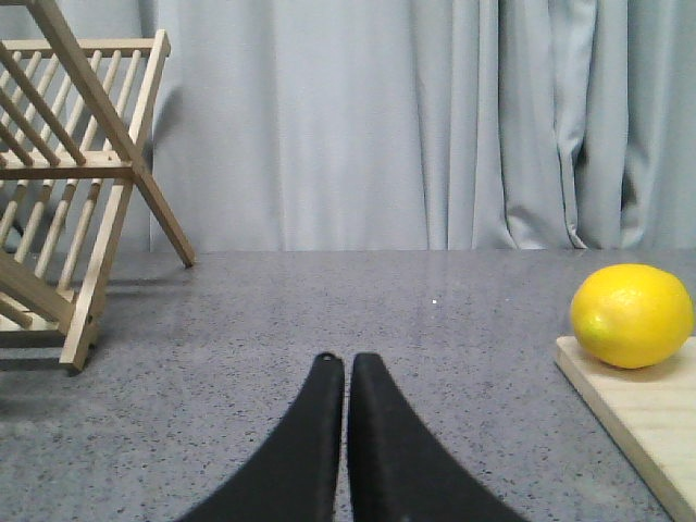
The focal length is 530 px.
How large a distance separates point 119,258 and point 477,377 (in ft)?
1.663

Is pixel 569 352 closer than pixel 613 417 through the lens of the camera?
No

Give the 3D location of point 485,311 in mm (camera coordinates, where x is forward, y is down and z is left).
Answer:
(501, 68, -128)

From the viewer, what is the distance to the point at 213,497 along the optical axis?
2.51 inches

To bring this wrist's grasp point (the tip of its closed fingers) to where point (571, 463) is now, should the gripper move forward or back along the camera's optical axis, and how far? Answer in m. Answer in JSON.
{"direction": "forward", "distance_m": 0.171}

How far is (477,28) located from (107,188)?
0.457 m

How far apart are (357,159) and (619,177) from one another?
33.0 centimetres

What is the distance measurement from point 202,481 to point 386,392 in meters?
0.223

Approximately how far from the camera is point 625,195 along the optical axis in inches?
27.57

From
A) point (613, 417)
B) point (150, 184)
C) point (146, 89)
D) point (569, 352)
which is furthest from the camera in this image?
point (146, 89)

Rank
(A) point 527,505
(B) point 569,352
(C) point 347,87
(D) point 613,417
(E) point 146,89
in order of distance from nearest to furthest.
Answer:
(A) point 527,505, (D) point 613,417, (B) point 569,352, (E) point 146,89, (C) point 347,87

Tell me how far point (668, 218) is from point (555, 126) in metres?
0.220

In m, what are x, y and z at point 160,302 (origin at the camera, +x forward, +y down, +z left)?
(0.536, 0.064, 0.187)

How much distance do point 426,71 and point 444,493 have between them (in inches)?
26.57

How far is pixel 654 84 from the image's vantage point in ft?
2.158

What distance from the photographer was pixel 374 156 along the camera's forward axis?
693 millimetres

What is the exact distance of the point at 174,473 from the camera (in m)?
0.284

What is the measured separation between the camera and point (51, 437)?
1.040 ft

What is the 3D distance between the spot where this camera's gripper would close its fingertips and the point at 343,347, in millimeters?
316

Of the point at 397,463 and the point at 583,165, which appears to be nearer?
the point at 397,463

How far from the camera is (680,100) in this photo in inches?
26.41

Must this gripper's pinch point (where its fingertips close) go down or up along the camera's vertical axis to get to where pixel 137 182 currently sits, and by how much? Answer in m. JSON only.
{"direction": "up", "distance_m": 0.085}

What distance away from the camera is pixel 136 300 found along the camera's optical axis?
0.544 metres

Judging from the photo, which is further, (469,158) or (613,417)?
(469,158)

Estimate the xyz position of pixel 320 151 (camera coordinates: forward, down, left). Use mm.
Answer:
(711, -116, 37)

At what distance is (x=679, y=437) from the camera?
27.7cm

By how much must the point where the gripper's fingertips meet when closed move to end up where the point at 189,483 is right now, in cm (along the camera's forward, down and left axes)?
(16.0, 9.2, 8.1)
